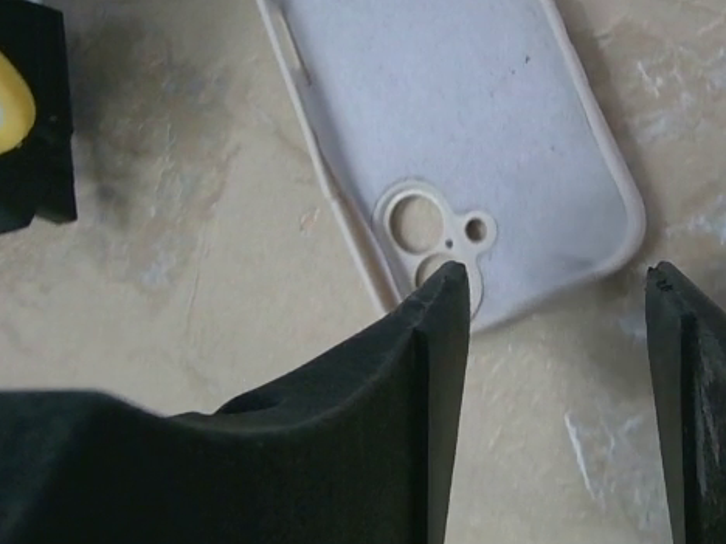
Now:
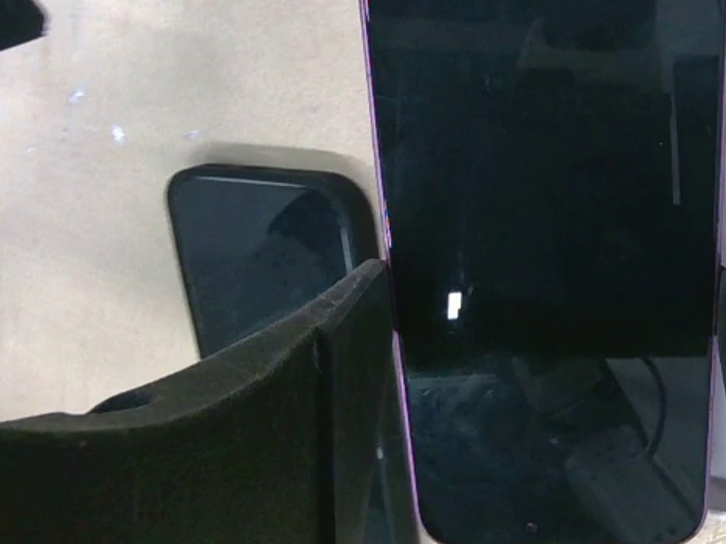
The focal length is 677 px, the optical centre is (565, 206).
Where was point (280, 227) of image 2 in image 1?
out of view
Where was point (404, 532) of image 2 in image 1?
out of view
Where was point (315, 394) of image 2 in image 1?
on the gripper
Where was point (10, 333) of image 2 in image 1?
out of view
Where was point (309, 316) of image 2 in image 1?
on the gripper
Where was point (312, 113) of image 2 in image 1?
out of view
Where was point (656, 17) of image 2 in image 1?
out of view
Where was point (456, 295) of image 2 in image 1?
out of view
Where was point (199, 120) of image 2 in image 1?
out of view
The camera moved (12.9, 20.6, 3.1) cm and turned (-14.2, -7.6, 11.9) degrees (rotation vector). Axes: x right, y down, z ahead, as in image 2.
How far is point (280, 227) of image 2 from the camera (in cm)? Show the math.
Same point in image 1: out of view, so can't triangulate
Depth by eye: about 20.1 cm
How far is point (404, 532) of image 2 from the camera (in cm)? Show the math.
Same point in image 1: out of view, so can't triangulate
Depth by eye: about 22.7 cm
